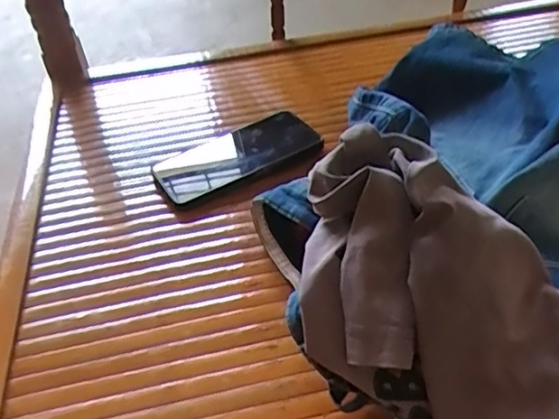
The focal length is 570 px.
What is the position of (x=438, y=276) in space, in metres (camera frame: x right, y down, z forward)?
(0.091, 0.038, 0.326)

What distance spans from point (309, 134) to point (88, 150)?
254mm

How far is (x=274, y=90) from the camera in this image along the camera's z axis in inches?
27.09

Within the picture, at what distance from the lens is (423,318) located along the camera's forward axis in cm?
32.5

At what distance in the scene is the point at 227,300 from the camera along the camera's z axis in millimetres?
458

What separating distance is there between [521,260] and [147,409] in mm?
262

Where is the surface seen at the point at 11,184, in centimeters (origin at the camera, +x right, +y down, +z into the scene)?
(-48.4, -4.5, 102.7)

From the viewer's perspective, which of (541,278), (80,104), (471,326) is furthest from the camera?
(80,104)

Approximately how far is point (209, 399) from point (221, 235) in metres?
0.17

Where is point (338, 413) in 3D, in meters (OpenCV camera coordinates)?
(0.038, 0.132, 0.369)

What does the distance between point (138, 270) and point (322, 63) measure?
0.36m

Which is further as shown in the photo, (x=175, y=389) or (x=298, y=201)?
(x=298, y=201)

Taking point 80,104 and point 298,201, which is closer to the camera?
point 298,201

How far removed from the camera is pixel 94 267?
497 millimetres

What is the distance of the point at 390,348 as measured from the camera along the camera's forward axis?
1.045ft

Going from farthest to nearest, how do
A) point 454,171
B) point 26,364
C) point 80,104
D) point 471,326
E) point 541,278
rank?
point 80,104
point 454,171
point 26,364
point 541,278
point 471,326

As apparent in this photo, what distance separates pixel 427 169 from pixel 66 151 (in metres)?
0.42

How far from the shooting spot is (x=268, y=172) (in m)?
0.55

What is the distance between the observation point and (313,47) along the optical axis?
74.5 cm

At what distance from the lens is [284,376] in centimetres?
39.5

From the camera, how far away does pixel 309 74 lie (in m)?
0.69

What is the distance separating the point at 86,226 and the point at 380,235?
0.32 metres

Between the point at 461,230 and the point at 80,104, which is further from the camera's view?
the point at 80,104
